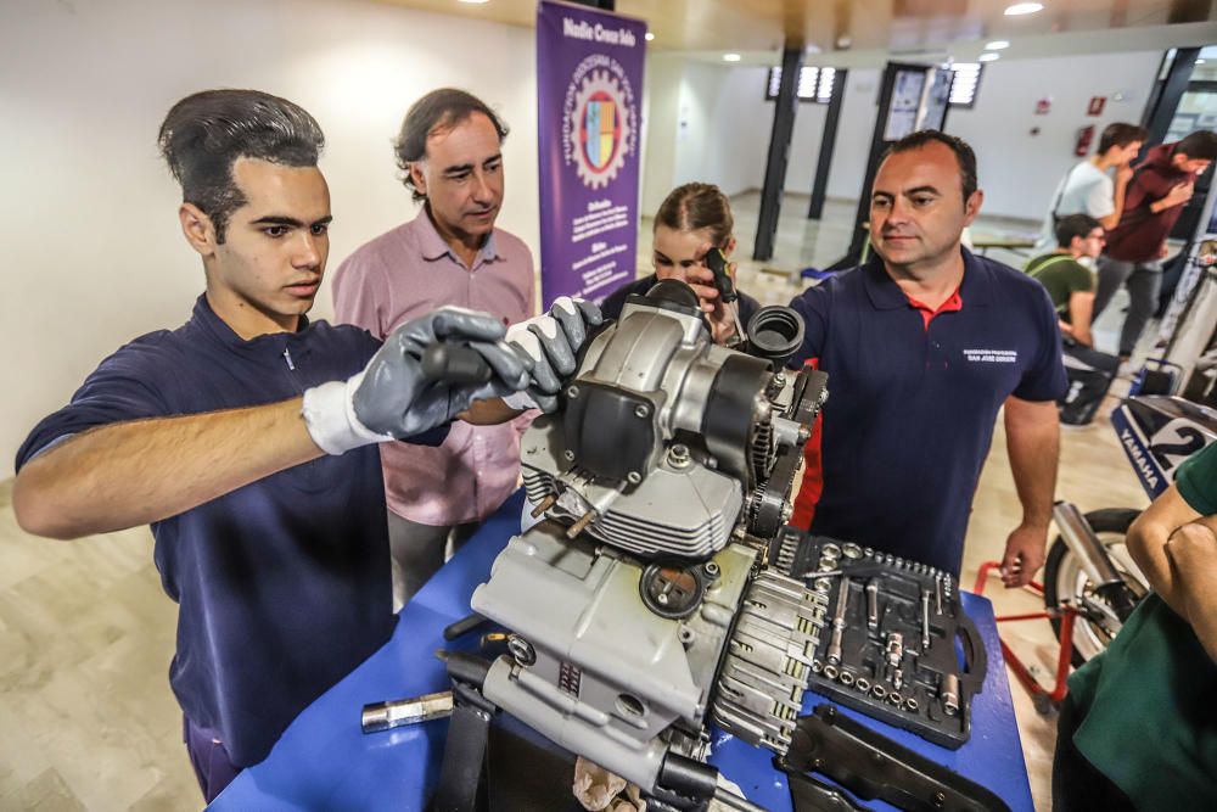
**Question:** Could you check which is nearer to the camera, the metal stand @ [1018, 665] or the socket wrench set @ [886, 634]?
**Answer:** The socket wrench set

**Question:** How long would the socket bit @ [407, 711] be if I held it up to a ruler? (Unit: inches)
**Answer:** 4.1 inches

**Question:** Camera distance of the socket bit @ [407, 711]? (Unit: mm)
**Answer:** 763 millimetres

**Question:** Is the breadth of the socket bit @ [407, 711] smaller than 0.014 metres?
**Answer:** No

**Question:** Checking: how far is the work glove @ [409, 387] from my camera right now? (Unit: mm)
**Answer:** 554 millimetres

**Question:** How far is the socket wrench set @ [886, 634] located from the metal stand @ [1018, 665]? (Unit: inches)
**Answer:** 29.0 inches

